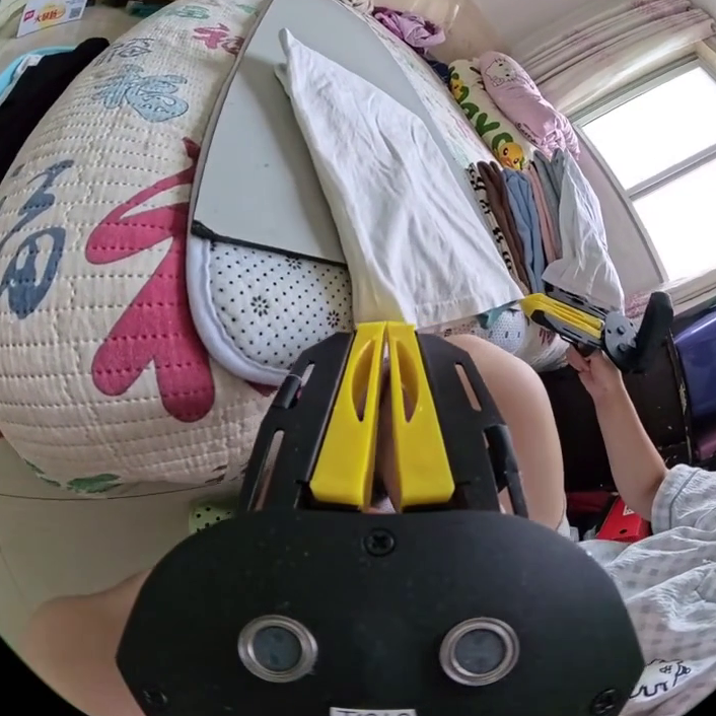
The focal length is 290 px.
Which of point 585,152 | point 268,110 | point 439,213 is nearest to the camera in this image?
point 268,110

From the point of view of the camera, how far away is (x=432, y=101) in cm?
68.2

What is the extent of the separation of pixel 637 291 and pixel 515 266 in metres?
1.42

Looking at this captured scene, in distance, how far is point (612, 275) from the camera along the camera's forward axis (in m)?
0.48

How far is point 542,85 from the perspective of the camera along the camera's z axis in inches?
45.23

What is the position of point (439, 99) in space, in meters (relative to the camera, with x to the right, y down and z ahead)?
(0.303, -1.010, 0.792)

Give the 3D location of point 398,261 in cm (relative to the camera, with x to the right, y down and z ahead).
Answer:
(3.3, -8.1, 22.9)

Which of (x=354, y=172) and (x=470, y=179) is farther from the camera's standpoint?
(x=470, y=179)

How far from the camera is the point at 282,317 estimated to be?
0.562ft

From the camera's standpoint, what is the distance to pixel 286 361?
17.7cm

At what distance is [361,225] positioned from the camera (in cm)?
21.0

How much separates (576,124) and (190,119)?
2583 mm

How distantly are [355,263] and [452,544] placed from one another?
187mm

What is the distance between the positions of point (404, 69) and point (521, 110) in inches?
30.40

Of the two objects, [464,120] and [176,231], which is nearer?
[176,231]

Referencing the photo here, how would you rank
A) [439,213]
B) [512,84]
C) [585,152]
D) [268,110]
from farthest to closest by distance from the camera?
[585,152] → [512,84] → [439,213] → [268,110]

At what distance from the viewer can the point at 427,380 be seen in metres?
0.09

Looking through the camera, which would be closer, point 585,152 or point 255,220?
point 255,220

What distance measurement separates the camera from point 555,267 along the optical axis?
0.49 metres

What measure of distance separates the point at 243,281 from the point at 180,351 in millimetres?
54

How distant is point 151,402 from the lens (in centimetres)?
13.2

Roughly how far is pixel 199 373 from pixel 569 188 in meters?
0.78

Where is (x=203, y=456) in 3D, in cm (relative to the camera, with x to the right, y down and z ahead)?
(-10.8, 7.1, 18.1)
